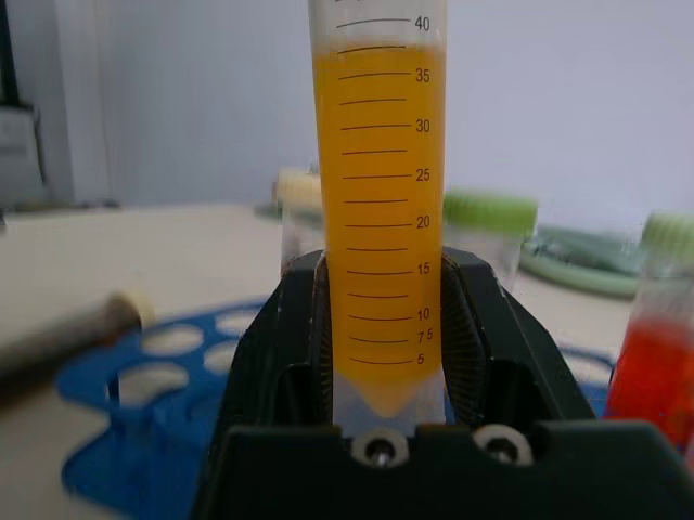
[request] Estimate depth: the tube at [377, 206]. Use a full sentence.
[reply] The z-distance from the camera to the tube at [377, 206] is 8.4 cm.
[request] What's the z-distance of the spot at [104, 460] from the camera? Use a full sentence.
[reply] Looking through the camera, the spot at [104, 460] is about 16.4 cm away.
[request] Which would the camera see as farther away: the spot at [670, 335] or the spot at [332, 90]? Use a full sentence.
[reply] In this photo, of the spot at [670, 335] and the spot at [332, 90], the more distant one is the spot at [670, 335].
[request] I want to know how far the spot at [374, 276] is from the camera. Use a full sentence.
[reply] The z-distance from the camera to the spot at [374, 276] is 8.7 cm.
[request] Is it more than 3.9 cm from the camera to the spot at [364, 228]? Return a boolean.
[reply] true
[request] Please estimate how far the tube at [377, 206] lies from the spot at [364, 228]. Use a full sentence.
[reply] The segment joining the tube at [377, 206] and the spot at [364, 228] has a length of 0.5 cm.
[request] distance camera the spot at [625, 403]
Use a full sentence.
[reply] Relative to the camera, the spot at [625, 403] sits at a depth of 15.7 cm.
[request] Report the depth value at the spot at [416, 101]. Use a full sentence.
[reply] The z-distance from the camera to the spot at [416, 101] is 8.1 cm.
